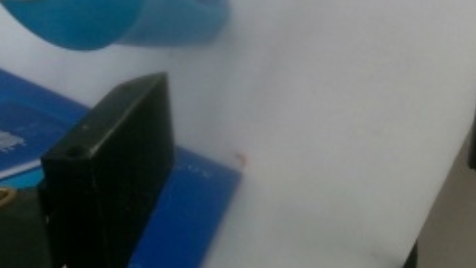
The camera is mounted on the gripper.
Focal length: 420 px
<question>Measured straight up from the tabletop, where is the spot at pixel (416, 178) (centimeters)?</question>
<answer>0.0</answer>
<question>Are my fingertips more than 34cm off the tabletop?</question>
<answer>No</answer>
